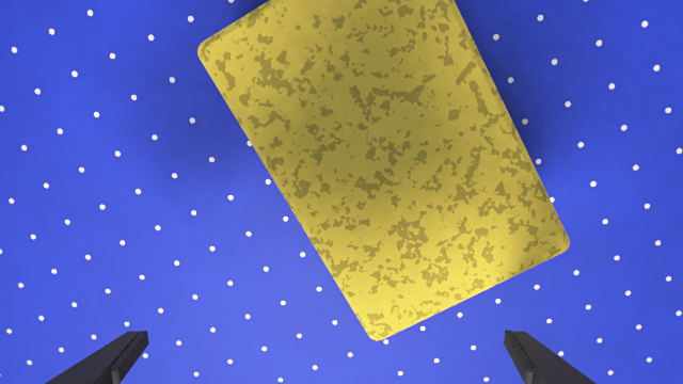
How far do the fingertips need to slide left or right to match up with the surface at <146, 180>? Reply in plain English. -> Approximately 6.9 cm left.
What translation, sideways and vertical only, points the jaws at the sponge seen at <387, 149>? Reply in plain English. -> 1.8 cm right and 5.3 cm up.
In this picture, how far from the camera is the sponge seen at <387, 149>? Reply in plain English. -> I'd estimate 14.2 cm.
